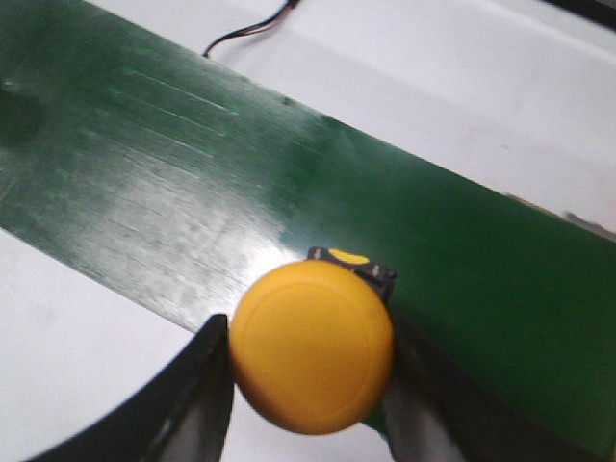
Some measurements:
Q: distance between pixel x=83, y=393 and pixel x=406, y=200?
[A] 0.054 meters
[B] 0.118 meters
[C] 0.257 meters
[C] 0.257 meters
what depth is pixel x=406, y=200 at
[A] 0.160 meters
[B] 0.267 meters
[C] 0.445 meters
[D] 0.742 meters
[B] 0.267 meters
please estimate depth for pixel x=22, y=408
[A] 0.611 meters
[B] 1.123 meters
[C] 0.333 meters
[C] 0.333 meters
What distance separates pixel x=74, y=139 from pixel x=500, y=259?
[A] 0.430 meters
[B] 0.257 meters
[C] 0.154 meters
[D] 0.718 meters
[B] 0.257 meters
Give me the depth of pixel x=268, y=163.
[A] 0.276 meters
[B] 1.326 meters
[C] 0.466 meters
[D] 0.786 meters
[A] 0.276 meters
